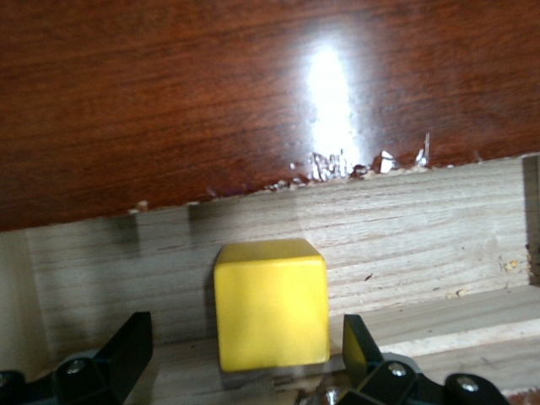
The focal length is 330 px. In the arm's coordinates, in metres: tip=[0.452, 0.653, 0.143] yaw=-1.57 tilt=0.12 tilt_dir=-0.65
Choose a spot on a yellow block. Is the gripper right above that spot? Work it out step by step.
Yellow block: pixel (271, 303)
Spot straight below the gripper: (250, 322)
Error right in the picture ~ 0.009 m
Error up in the picture ~ 0.015 m
Picture right, in the arm's axes = (cos(yaw), sin(yaw)) = (cos(-1.57), sin(-1.57)) = (0.001, -1.000)
Picture up, in the arm's axes = (-sin(yaw), cos(yaw)) = (1.000, 0.001)
Move = error right * picture right + error up * picture up = 0.009 * (0.001, -1.000) + 0.015 * (1.000, 0.001) = (0.015, -0.009) m
Goal = tip + move = (0.452, 0.653) + (0.015, -0.009) = (0.467, 0.644) m
Distance to move = sqrt(0.015**2 + (-0.009)**2) = 0.017 m
Lined up (within 0.02 m)? 0.017 < 0.02, so yes
